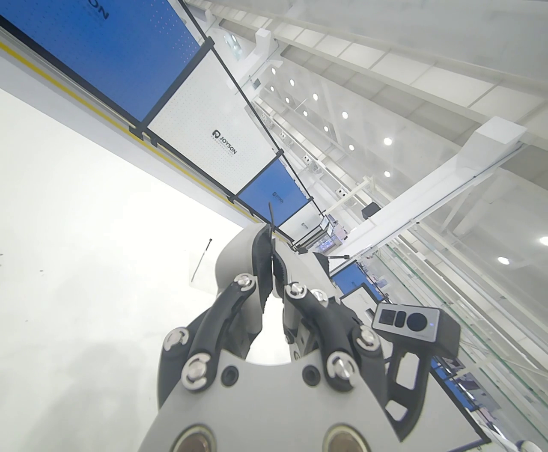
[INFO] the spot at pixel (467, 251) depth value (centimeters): 374
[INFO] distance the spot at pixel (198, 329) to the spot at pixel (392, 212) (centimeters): 364
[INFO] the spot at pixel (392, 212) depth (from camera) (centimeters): 308
